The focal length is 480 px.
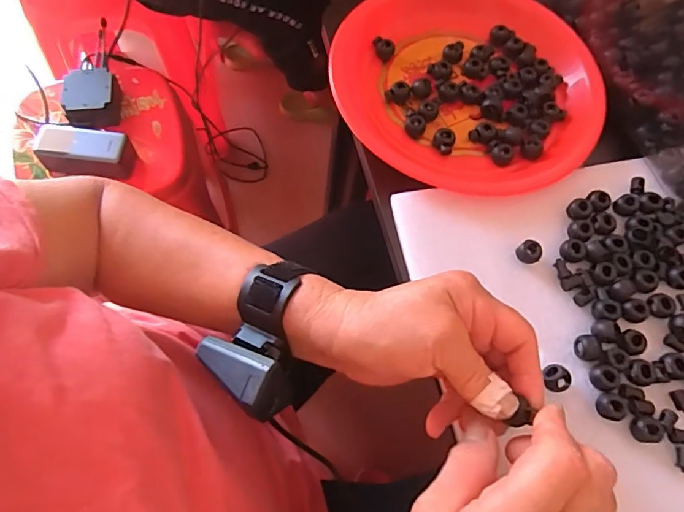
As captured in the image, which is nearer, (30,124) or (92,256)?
(92,256)

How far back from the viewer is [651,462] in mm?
321

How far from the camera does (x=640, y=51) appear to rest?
0.42 metres

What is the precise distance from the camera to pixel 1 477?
198 mm

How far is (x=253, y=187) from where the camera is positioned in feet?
4.04

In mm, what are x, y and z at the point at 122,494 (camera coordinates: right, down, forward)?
(-108, 116, 236)

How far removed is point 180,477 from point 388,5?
0.42 m

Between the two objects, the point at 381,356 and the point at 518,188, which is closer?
the point at 381,356

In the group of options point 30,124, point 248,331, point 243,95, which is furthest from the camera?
point 243,95

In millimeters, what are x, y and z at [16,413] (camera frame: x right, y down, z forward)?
(-146, 70, 211)

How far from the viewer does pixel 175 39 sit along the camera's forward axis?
0.87 m

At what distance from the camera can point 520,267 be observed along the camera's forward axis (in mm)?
369

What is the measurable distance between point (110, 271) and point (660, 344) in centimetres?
39.1

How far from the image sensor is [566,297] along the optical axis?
360mm

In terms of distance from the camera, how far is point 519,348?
0.939 feet

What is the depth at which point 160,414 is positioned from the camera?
273 millimetres

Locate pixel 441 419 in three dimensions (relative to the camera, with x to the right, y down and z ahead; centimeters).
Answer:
(6.1, 10.0, 30.6)

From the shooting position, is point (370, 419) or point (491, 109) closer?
point (491, 109)

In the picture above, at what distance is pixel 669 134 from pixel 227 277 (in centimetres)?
37.2

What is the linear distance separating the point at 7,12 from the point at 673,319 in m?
1.80

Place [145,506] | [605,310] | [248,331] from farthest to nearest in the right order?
1. [605,310]
2. [248,331]
3. [145,506]

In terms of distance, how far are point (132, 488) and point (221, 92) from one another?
1.17 metres

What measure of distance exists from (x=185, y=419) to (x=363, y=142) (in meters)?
0.24
